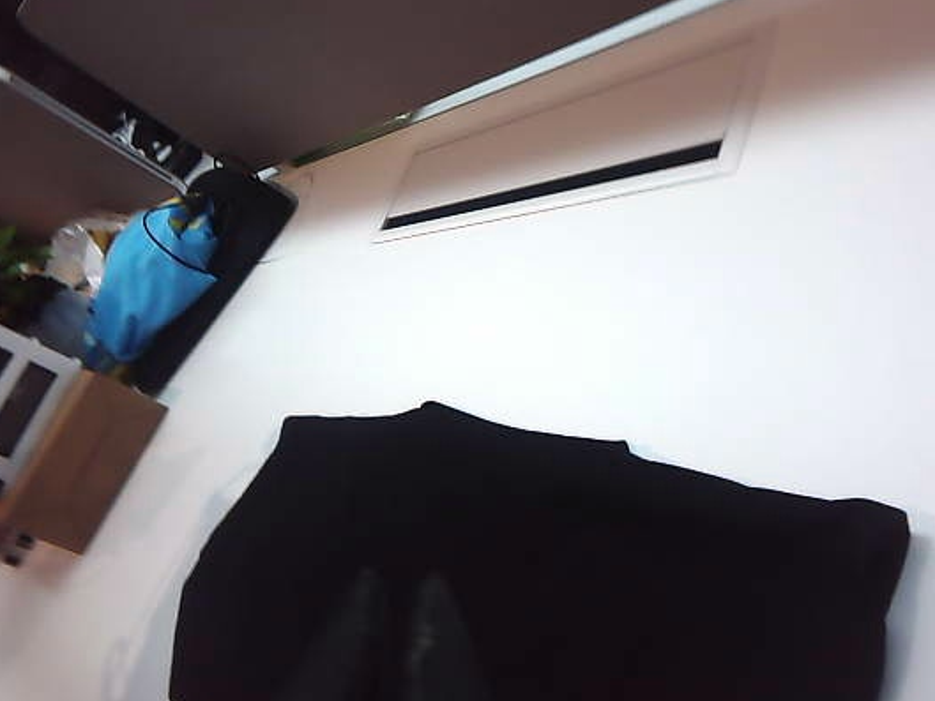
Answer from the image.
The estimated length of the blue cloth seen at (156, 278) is 215mm.
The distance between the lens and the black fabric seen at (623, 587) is 355mm.
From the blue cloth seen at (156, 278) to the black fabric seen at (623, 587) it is 753mm.
